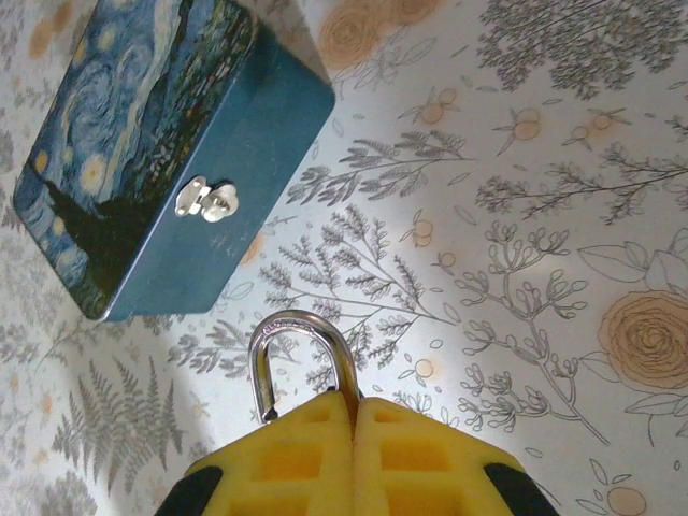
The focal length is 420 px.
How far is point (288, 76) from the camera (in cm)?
20.5
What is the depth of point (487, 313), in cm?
19.6
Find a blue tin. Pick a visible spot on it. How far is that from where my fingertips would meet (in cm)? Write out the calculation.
Where the fingertips would meet: pixel (352, 417), depth ≈ 9.3 cm
Blue tin: pixel (180, 90), depth ≈ 19.8 cm
Forward = object depth - fingertip depth = 19.8 - 9.3 = 10.5 cm
Right of the fingertips ≈ -8.0 cm
Down from the fingertips ≈ -11.5 cm
Total distance = √(forward² + right² + down²) = √(10.5² + (-8.0)² + (-11.5)²) = 17.5 cm
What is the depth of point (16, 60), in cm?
43.9
